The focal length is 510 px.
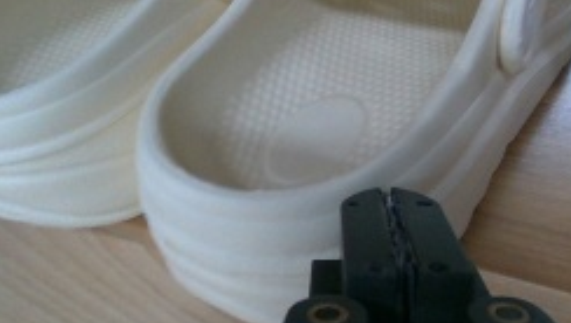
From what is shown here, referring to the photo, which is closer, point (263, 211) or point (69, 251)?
point (263, 211)

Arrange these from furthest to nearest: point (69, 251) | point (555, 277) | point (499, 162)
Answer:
1. point (69, 251)
2. point (499, 162)
3. point (555, 277)

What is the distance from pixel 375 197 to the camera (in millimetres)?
96

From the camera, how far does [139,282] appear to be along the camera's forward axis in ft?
0.561

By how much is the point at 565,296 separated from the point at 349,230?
8.5 centimetres

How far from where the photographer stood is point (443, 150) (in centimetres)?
12.1

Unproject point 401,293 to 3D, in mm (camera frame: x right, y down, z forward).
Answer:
(18, 20, 76)

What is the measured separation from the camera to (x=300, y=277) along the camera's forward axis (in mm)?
112

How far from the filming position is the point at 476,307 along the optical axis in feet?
0.225

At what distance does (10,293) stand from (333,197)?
13.2cm

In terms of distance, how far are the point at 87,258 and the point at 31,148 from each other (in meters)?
0.053

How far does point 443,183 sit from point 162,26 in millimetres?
96

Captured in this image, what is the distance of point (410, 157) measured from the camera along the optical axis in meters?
0.111

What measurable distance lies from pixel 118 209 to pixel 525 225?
0.128m

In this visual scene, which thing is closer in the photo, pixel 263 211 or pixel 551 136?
pixel 263 211

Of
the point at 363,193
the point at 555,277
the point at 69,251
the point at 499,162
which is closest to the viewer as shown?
the point at 363,193

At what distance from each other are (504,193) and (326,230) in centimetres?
9.1

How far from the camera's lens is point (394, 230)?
0.088 metres

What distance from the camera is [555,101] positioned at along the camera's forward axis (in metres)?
0.192

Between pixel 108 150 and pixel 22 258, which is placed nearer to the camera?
pixel 108 150

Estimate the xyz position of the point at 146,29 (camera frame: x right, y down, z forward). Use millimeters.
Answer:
(-40, -38, 157)

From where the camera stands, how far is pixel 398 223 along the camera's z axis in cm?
9.0

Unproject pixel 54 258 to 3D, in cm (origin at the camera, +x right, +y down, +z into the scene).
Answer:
(-7.9, 3.4, 18.4)
